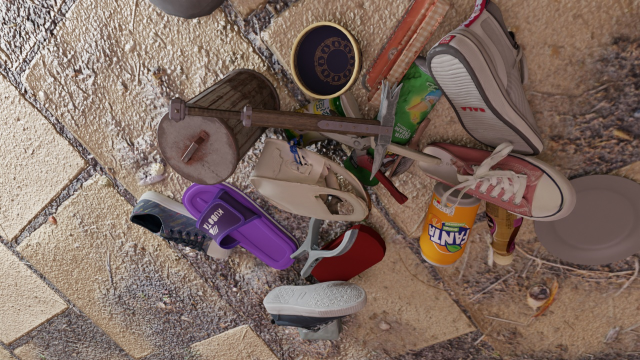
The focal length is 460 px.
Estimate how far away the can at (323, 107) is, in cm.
77.0
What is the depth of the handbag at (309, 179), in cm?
77.7
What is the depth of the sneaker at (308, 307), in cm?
93.4
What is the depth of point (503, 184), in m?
0.644
